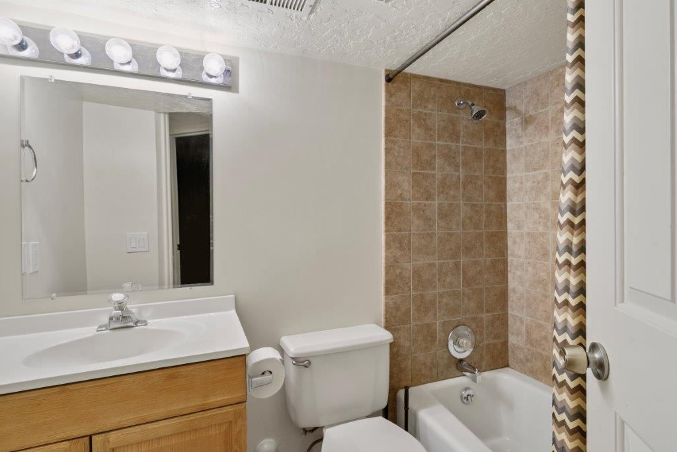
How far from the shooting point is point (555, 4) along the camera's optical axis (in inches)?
52.5

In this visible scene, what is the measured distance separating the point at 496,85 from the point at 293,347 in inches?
75.4

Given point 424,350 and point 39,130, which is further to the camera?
point 424,350

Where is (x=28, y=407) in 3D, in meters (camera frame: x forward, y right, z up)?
(1.08, -0.87, -0.51)

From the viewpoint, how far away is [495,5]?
1351mm

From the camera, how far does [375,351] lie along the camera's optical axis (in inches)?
71.2

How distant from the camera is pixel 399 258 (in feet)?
6.65

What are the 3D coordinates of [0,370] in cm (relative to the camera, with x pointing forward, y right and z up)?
(113, -99, -42)

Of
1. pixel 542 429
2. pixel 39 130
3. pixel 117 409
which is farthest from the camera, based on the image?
pixel 542 429

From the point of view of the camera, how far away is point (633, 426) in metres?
0.55

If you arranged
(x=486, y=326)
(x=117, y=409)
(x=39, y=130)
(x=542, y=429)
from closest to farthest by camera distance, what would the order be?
(x=117, y=409) → (x=39, y=130) → (x=542, y=429) → (x=486, y=326)

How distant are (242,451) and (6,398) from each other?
2.31 ft

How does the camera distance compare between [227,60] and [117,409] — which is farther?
[227,60]

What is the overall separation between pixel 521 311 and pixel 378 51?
1711 millimetres

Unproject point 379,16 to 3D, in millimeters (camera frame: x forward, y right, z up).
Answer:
(1436, 167, 848)

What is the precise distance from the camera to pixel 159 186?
65.2 inches

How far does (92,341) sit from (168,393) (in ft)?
1.53

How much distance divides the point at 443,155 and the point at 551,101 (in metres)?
0.65

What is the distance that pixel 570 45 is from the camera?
0.85m

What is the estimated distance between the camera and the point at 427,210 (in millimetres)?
2073

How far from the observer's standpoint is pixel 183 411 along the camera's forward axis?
124 centimetres

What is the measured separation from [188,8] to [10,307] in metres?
1.35
